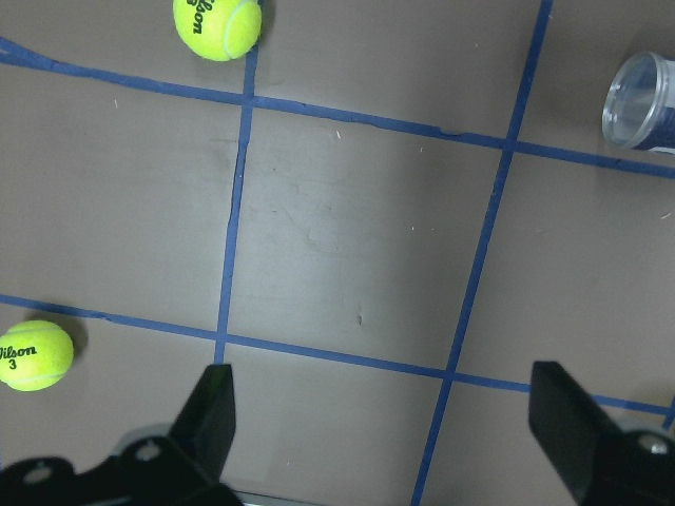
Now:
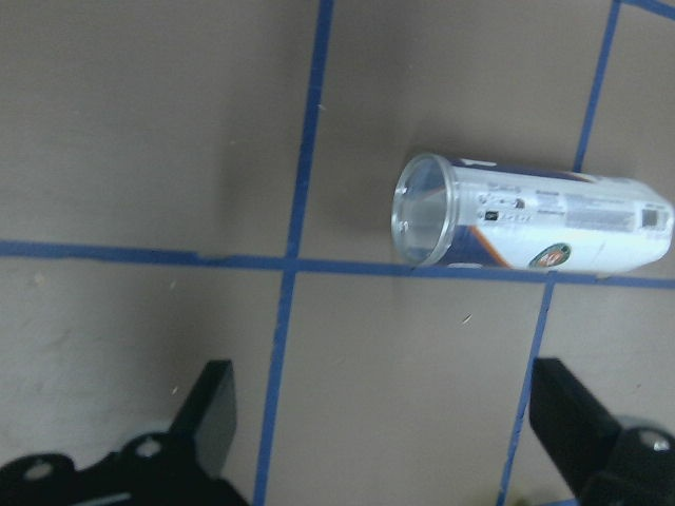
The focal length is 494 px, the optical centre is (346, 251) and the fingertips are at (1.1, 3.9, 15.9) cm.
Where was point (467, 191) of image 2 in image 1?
out of view
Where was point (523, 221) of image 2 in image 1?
out of view
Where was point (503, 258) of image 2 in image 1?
out of view
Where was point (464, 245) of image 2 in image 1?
[667, 129]
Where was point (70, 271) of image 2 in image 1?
[356, 131]
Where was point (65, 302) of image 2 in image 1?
[351, 152]
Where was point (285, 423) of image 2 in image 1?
[490, 273]
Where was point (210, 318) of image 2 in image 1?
[443, 179]
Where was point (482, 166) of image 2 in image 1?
out of view
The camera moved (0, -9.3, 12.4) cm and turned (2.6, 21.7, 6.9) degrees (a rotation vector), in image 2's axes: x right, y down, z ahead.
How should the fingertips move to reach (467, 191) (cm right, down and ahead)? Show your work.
Same point in image 1: out of view, so can't triangulate
Estimated depth ≈ 31.1 cm
Right of the camera = (x - centre x) · depth / focal length = (467 - 346) · 31.1 / 494 = 7.6 cm
Down from the camera = (y - centre y) · depth / focal length = (191 - 251) · 31.1 / 494 = -3.8 cm
From the fingertips = (right, down, depth) - fingertips = (7.6, -3.8, 31.1) - (1.1, 3.9, 15.9) = (6.5, -7.7, 15.2) cm
Between the fingers? no
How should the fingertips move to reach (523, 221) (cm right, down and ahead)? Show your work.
Same point in image 1: out of view, so can't triangulate
Estimated depth ≈ 32.6 cm
Right of the camera = (x - centre x) · depth / focal length = (523 - 346) · 32.6 / 494 = 11.7 cm
Down from the camera = (y - centre y) · depth / focal length = (221 - 251) · 32.6 / 494 = -2.0 cm
From the fingertips = (right, down, depth) - fingertips = (11.7, -2.0, 32.6) - (1.1, 3.9, 15.9) = (10.6, -5.9, 16.7) cm
Between the fingers? no
